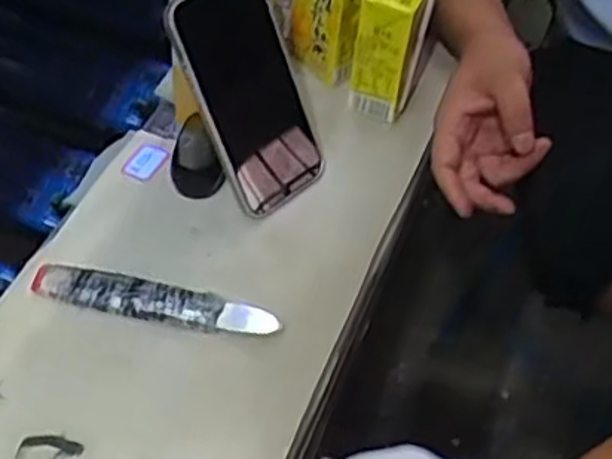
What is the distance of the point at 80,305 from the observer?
0.55 m

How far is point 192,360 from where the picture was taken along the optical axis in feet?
1.74

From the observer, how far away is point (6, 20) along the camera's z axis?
33.36 inches

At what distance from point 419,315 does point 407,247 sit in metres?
0.13

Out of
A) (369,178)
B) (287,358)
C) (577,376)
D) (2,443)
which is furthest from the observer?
(577,376)

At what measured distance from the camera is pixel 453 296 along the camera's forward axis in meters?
1.39

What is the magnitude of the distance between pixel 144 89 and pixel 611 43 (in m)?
0.48

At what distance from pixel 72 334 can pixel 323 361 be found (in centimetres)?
16.5

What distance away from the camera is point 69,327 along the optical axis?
1.766ft

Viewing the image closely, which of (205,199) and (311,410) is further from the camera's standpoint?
(205,199)

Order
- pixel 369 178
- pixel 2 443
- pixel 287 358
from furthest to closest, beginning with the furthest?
pixel 369 178 → pixel 287 358 → pixel 2 443

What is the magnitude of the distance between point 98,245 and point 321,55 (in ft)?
0.84

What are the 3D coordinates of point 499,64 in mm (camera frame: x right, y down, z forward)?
(147, -124, 645)

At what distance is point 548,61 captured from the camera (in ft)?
3.05

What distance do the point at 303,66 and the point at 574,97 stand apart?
32.1 centimetres

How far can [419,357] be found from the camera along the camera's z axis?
1.42 m

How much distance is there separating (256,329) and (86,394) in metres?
0.12

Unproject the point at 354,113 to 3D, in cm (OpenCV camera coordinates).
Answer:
(4.0, -9.5, 69.4)

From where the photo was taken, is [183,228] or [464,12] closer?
[183,228]

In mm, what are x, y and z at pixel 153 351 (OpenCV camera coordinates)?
(-99, 79, 533)

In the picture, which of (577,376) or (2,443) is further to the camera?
(577,376)

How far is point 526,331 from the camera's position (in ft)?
4.44

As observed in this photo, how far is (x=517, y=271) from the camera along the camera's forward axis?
138.0 cm
